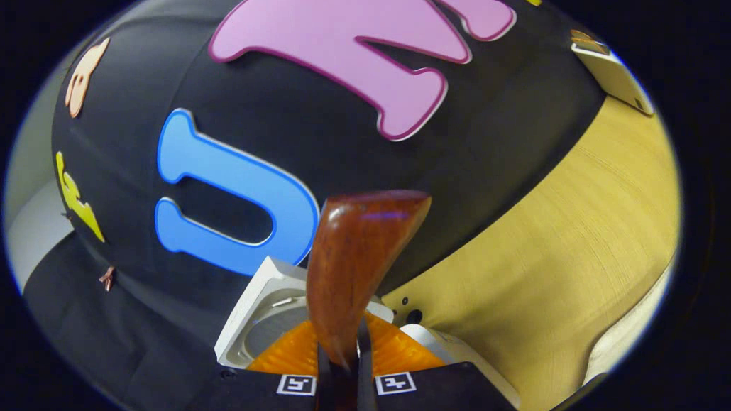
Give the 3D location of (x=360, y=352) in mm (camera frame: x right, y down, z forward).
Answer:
(0, 77, 85)

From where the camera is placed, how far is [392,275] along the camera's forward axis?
0.570 m

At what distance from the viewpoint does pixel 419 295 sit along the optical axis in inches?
22.89

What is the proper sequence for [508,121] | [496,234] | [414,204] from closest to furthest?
[414,204] → [508,121] → [496,234]

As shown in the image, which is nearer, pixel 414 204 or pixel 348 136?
pixel 414 204

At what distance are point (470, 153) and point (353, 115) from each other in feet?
0.645

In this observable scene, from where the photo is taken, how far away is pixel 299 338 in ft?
0.316

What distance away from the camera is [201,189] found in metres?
0.274

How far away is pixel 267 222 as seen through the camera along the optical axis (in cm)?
33.2

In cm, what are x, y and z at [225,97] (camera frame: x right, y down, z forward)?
(-16.1, -15.1, 20.6)

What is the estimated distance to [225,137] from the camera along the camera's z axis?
9.34 inches

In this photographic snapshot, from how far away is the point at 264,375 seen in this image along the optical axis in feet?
0.183

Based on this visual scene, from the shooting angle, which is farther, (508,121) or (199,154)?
(508,121)

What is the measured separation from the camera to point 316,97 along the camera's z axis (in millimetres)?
234

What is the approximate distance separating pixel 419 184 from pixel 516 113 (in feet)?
0.754

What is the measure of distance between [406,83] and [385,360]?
0.296m

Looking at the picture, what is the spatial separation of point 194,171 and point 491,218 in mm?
580

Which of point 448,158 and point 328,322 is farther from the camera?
point 448,158

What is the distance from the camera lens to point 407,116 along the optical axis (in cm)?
26.8

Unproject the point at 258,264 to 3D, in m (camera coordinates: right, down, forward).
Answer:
(-0.201, 0.127, 0.385)

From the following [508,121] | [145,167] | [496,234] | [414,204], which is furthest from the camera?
[496,234]

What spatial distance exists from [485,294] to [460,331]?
10.6 cm

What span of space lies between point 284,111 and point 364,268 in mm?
243
